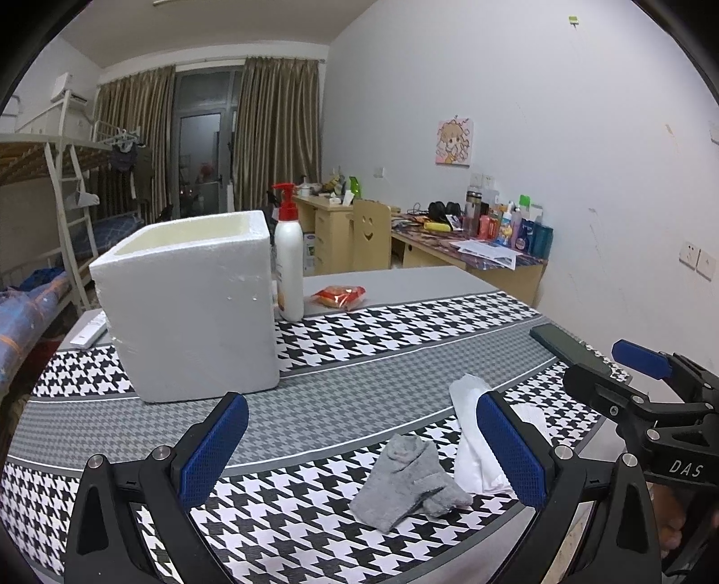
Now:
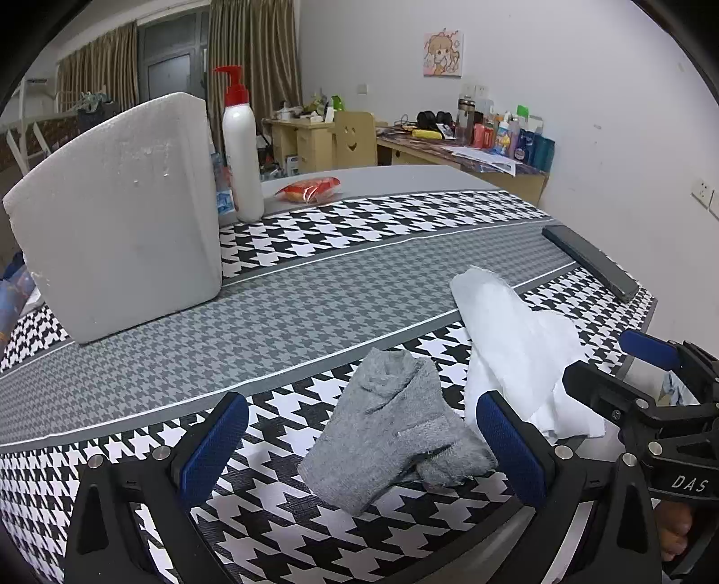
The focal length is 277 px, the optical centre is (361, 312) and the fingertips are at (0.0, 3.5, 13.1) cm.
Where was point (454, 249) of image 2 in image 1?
[455, 357]
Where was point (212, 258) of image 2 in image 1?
[277, 359]
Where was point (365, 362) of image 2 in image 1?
[390, 442]
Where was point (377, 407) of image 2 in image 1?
[400, 469]
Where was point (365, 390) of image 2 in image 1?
[392, 459]
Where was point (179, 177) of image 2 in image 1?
[263, 301]
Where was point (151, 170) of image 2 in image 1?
[242, 292]
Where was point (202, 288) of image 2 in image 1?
[267, 380]
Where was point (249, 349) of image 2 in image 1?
[307, 429]
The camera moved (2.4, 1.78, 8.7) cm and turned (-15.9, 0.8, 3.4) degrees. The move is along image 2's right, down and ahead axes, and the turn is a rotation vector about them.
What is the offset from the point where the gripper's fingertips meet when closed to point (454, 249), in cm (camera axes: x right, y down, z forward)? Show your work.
Same point in image 1: (455, 357)
Lens distortion: too large to triangulate
Estimated depth ≈ 26.6 cm
Right of the camera ≈ 9.5 cm
Down from the camera ≈ -6.5 cm
Offset = (right, down, depth) - fingertips = (9.5, -6.5, 26.6) - (0.0, 3.5, 13.1) = (9.5, -10.0, 13.5) cm
Is that point where the fingertips would close? no
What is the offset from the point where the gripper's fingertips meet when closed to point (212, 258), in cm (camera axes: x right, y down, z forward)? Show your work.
Same point in image 1: (277, 359)
Lens distortion: too large to triangulate
Estimated depth ≈ 18.3 cm
Right of the camera ≈ -11.2 cm
Down from the camera ≈ -4.1 cm
Offset = (right, down, depth) - fingertips = (-11.2, -4.1, 18.3) - (0.0, 3.5, 13.1) = (-11.2, -7.6, 5.2) cm
Is that point where the fingertips would close? no
